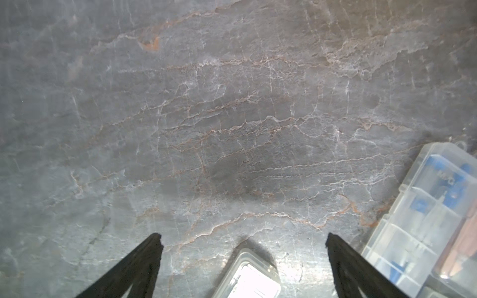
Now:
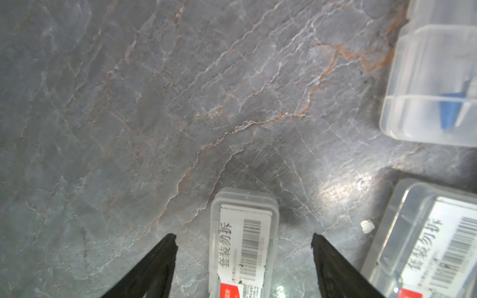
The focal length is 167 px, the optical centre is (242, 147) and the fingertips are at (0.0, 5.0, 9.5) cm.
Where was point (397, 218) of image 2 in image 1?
out of view
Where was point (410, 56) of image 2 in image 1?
[386, 234]
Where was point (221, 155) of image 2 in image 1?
[256, 225]
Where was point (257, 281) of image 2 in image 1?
out of view
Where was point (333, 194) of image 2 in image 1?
[315, 291]
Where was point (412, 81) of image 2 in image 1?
[383, 249]
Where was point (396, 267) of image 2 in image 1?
out of view
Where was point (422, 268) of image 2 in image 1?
out of view
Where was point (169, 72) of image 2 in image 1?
[252, 155]
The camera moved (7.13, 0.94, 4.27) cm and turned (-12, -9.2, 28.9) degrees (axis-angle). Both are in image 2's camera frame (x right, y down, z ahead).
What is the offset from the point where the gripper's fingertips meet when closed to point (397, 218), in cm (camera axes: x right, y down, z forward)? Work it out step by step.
Match in image 1: out of view, so can't triangulate
Depth ~ 9.4 cm
Right of the camera ~ 8.7 cm
Down from the camera ~ 3.8 cm
From the fingertips = (right, down, depth) - fingertips = (8.7, 3.8, 9.4) - (0.0, 5.0, 9.5) = (8.7, -1.2, -0.1) cm
Between the fingers? no
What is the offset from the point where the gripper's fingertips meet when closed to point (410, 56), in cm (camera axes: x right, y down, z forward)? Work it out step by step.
Match in image 1: (386, 234)
Lens distortion: small, but non-square pixels can throw off triangulation
Depth ~ 7.7 cm
Right of the camera ~ 7.8 cm
Down from the camera ~ -3.9 cm
From the fingertips = (right, down, depth) - fingertips = (7.8, -3.9, 7.7) - (0.0, 5.0, 9.5) = (7.8, -8.9, -1.8) cm
Between the fingers? no
